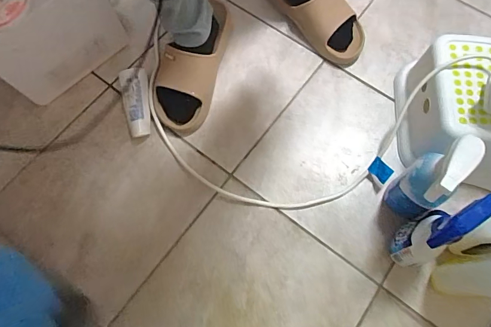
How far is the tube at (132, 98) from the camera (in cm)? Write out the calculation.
Opposite edges: (131, 67), (141, 138)
Actual size ~ 13.4 cm
Apparent size = sqrt((141 - 131)**2 + (138 - 67)**2) = 72 px
Focal length ~ 370 px
Distance = focal length * actual size / apparent size = 370 * 13.4 / 72 = 68.9 cm
